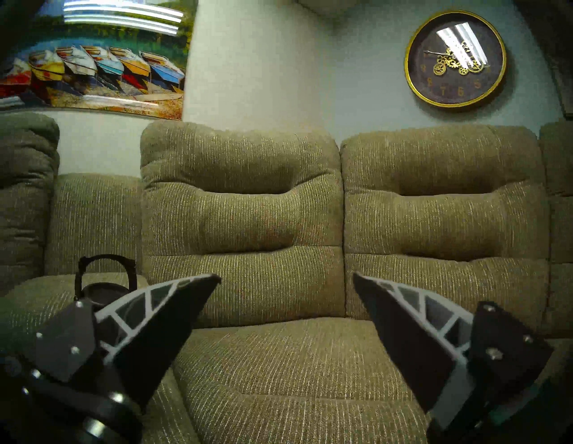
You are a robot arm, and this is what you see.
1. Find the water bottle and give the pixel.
water bottle not found
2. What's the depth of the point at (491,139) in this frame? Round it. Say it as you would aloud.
fifty-seven centimetres
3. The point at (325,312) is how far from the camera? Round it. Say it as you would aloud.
sixty-four centimetres
